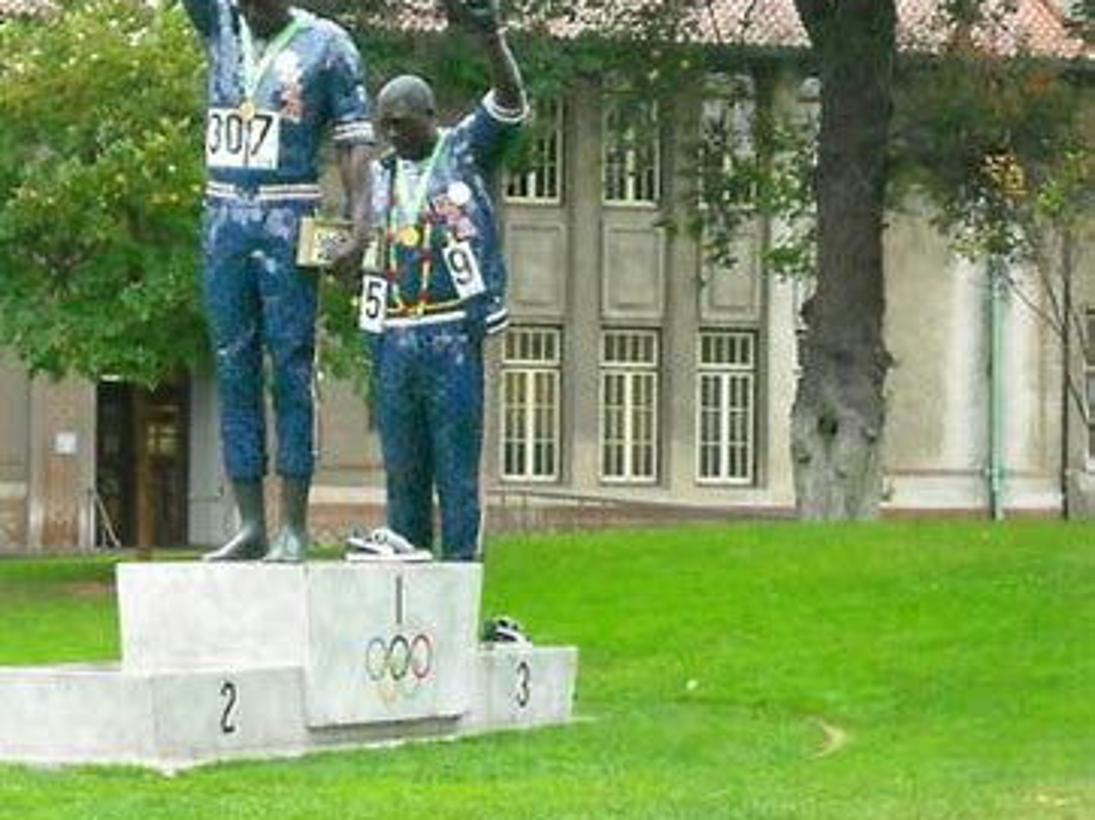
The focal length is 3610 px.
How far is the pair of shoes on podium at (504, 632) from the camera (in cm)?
1968.8
